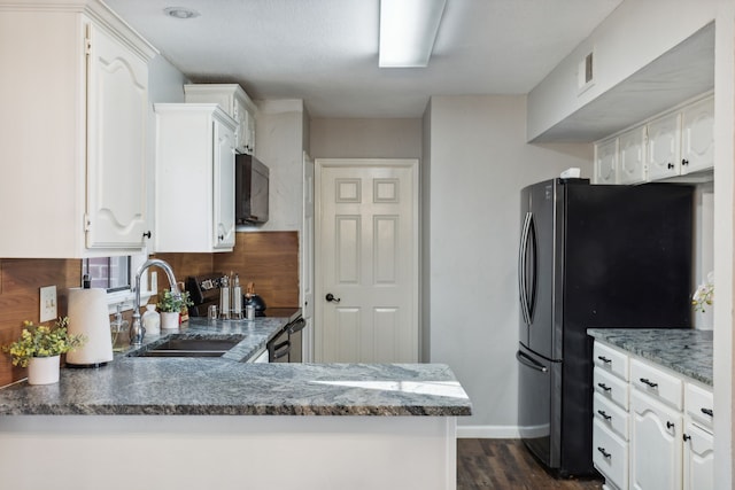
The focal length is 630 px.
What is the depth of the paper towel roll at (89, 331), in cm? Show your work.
Opposite edges: (89, 288), (89, 366)
Real size ≈ 28.7 cm
Size in the image = 366 − 288 = 78 px
Distance = focal length × real size ÷ size in the image = 630 × 28.7 ÷ 78 = 231.8 cm
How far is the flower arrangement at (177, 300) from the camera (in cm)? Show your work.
Opposite edges: (158, 301), (194, 303)
Real size ≈ 19.7 cm
Size in the image = √((194 − 158)² + (303 − 301)²) = 36 px
Distance = focal length × real size ÷ size in the image = 630 × 19.7 ÷ 36 = 344.8 cm
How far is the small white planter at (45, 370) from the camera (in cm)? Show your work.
Opposite edges: (26, 369), (59, 369)
Real size ≈ 10.9 cm
Size in the image = 59 − 26 = 33 px
Distance = focal length × real size ÷ size in the image = 630 × 10.9 ÷ 33 = 208.1 cm
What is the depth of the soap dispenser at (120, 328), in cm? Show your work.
Opposite edges: (120, 304), (120, 352)
Real size ≈ 20.7 cm
Size in the image = 352 − 304 = 48 px
Distance = focal length × real size ÷ size in the image = 630 × 20.7 ÷ 48 = 271.7 cm
